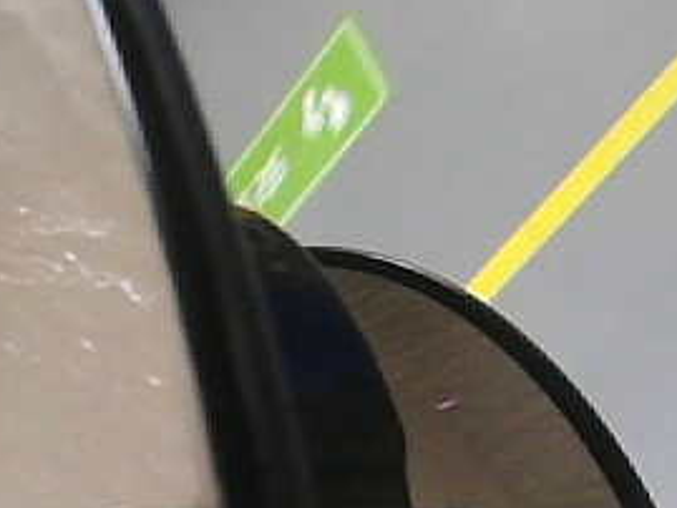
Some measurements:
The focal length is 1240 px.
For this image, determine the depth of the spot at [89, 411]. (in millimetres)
It's roughly 166 mm from the lens.
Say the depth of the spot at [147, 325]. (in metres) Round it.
The camera is 0.15 m from the spot at [147, 325].
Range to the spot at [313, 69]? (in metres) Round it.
The depth is 2.45 m.
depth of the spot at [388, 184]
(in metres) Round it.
It's 2.14 m away.
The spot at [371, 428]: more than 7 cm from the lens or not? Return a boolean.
True
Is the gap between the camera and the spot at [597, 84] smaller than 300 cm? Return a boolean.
True
